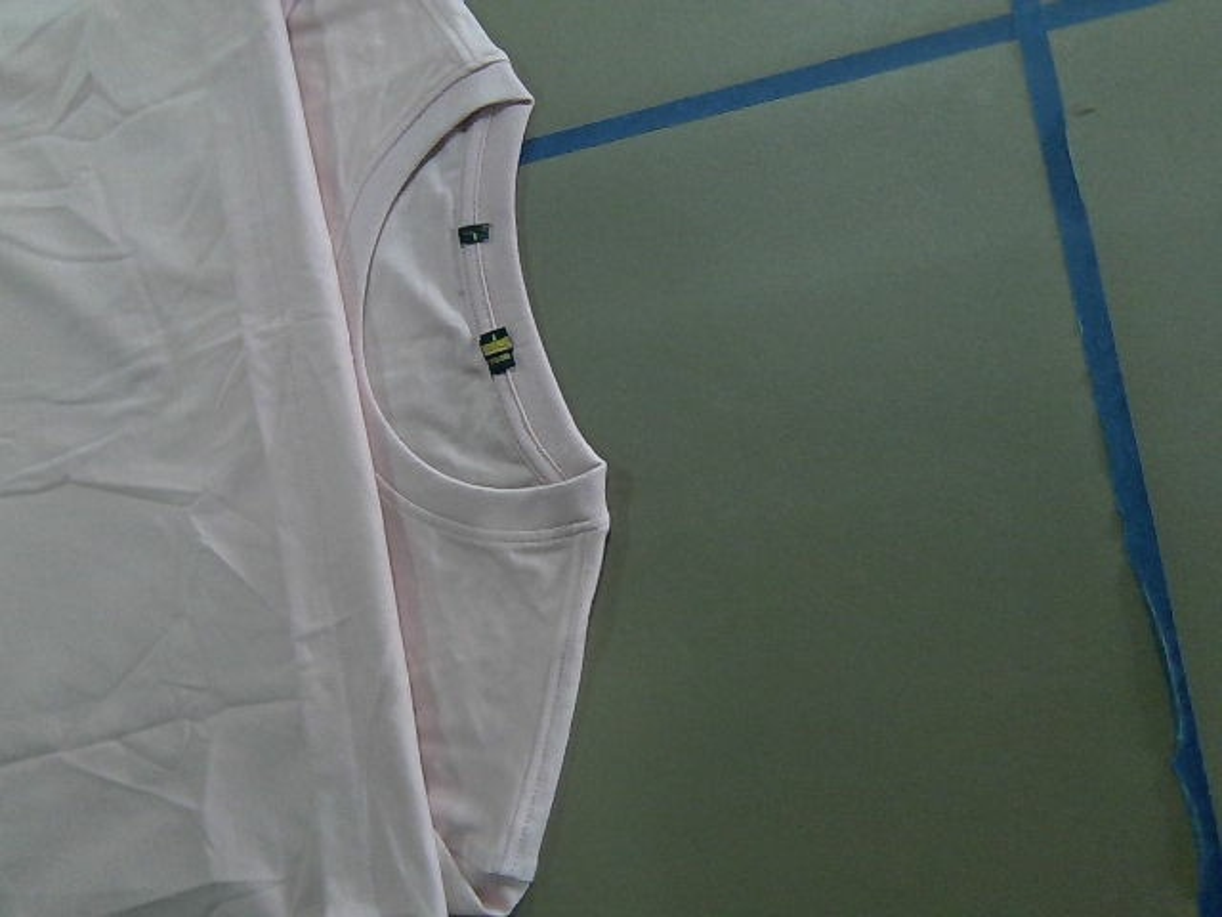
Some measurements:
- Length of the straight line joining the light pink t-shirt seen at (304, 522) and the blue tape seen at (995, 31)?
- Roughly 32.2 cm
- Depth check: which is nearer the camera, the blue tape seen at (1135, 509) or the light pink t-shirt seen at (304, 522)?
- The blue tape
